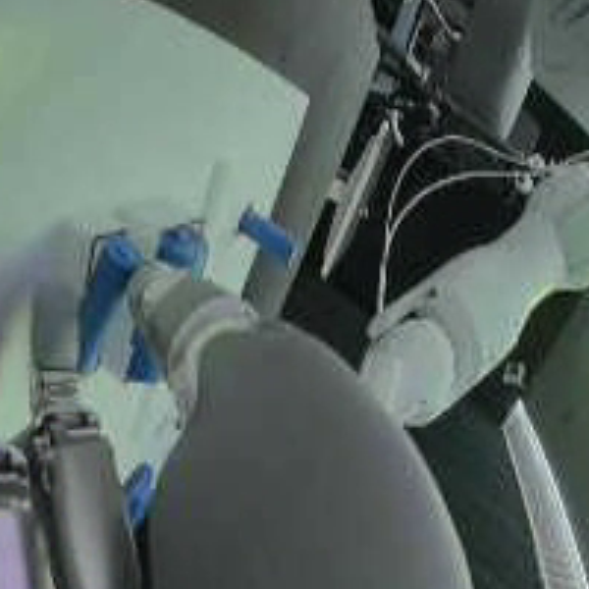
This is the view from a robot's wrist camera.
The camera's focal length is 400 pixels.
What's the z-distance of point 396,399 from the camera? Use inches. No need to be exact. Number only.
16
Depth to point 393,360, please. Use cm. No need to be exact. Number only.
41
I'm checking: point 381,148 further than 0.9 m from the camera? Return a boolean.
True
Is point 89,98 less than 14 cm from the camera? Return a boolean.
True
